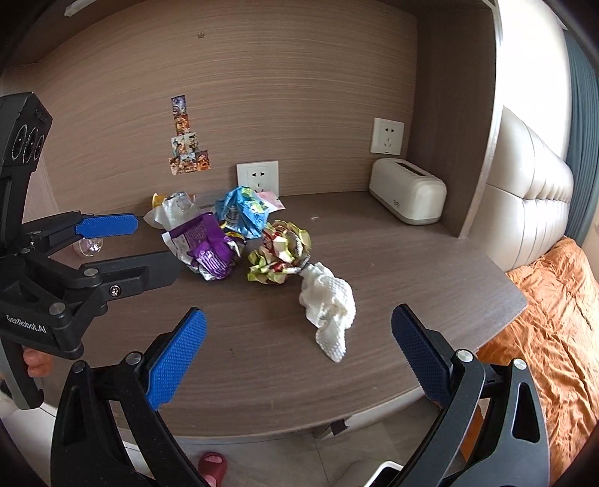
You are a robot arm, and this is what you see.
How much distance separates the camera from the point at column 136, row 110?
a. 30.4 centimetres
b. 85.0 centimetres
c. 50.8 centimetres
a
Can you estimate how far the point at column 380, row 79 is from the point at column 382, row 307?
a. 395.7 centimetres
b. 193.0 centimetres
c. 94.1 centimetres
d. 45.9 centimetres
d
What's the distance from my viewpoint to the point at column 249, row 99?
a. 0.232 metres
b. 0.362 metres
b
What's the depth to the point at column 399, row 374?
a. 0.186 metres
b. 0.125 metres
a
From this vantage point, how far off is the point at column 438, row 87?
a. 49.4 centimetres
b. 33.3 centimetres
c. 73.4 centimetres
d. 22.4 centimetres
b
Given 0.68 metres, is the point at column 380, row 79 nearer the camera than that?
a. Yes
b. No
a
